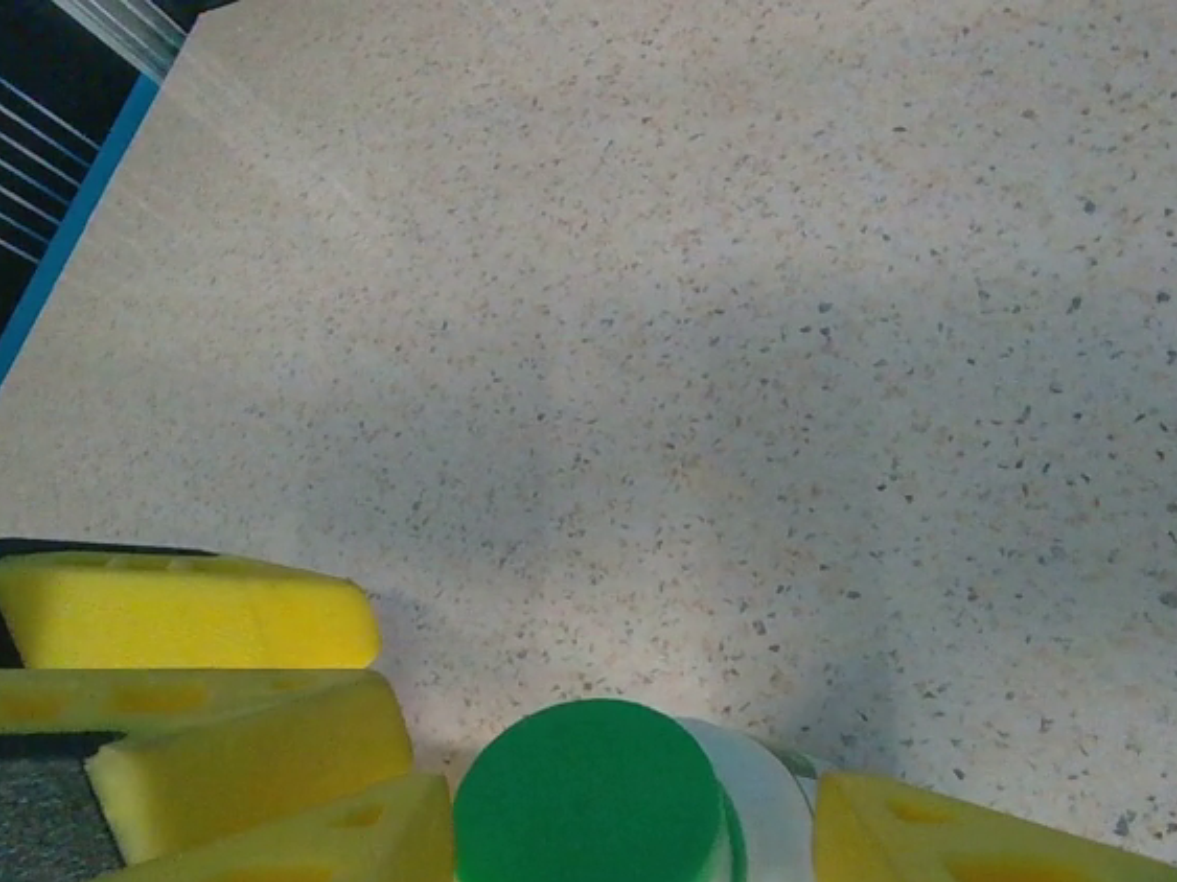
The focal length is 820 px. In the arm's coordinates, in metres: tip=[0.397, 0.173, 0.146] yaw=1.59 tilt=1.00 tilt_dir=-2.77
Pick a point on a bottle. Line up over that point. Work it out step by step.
Bottle: at (632, 841)
Where the gripper would land: (709, 827)
Error right in the picture: about -0.011 m
Error up in the picture: about -0.002 m
Picture right, in the arm's axes = (cos(yaw), sin(yaw)) = (cos(1.59), sin(1.59)) = (-0.019, 1.000)
Picture up, in the arm's axes = (-sin(yaw), cos(yaw)) = (-1.000, -0.019)
Move = error right * picture right + error up * picture up = -0.011 * (-0.019, 1.000) + (-0.002) * (-1.000, -0.019) = (0.002, -0.011) m
Goal = tip + move = (0.397, 0.173) + (0.002, -0.011) = (0.399, 0.162) m
Distance to move = sqrt(0.002^2 + (-0.011)^2) = 0.011 m
Lined up before the move (within 0.02 m)? 0.011 < 0.02, so yes
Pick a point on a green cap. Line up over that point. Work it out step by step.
Green cap: at (590, 830)
Where the gripper would land: (709, 827)
Error right in the picture: about -0.017 m
Error up in the picture: about -0.001 m
Picture right, in the arm's axes = (cos(yaw), sin(yaw)) = (cos(1.59), sin(1.59)) = (-0.019, 1.000)
Picture up, in the arm's axes = (-sin(yaw), cos(yaw)) = (-1.000, -0.019)
Move = error right * picture right + error up * picture up = -0.017 * (-0.019, 1.000) + (-0.001) * (-1.000, -0.019) = (0.001, -0.017) m
Goal = tip + move = (0.397, 0.173) + (0.001, -0.017) = (0.398, 0.156) m
Distance to move = sqrt(0.001^2 + (-0.017)^2) = 0.017 m
Lined up before the move (within 0.02 m)? 0.017 < 0.02, so yes
